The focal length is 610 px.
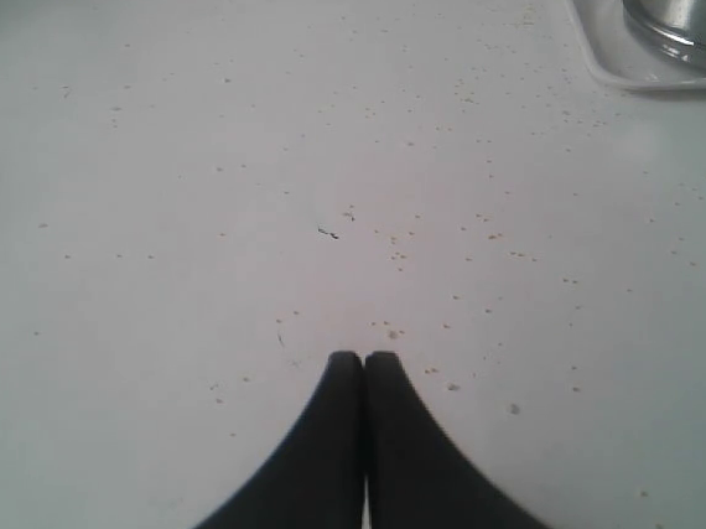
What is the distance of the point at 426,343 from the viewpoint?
0.27 metres

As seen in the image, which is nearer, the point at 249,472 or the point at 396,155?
the point at 249,472

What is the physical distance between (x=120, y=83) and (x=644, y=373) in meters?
0.40

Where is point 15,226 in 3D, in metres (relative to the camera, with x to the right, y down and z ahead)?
(-0.192, -0.022, 0.349)

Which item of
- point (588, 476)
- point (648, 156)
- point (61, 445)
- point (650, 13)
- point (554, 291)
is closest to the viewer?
point (588, 476)

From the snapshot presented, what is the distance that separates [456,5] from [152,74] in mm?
245

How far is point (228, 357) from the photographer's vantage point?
275 millimetres

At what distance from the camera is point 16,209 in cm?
35.9

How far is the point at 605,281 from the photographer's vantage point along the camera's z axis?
0.29 meters

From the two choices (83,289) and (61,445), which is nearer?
(61,445)

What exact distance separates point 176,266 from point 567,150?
0.23 metres

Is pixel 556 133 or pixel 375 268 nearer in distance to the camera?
pixel 375 268

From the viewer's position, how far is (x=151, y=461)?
244 mm

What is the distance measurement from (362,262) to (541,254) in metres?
0.09

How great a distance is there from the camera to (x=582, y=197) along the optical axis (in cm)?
32.6

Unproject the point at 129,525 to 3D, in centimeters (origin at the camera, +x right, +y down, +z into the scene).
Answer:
(-8.1, 9.4, 22.8)

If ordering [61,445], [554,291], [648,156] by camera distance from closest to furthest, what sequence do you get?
[61,445] < [554,291] < [648,156]

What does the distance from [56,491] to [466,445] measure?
0.517 ft

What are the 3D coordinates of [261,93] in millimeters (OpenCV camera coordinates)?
(-64, -120, 424)

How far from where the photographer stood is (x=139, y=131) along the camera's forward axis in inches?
15.94

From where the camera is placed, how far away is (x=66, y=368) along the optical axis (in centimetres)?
27.9

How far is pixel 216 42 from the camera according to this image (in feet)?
1.58

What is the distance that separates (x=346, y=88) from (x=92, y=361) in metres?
0.24
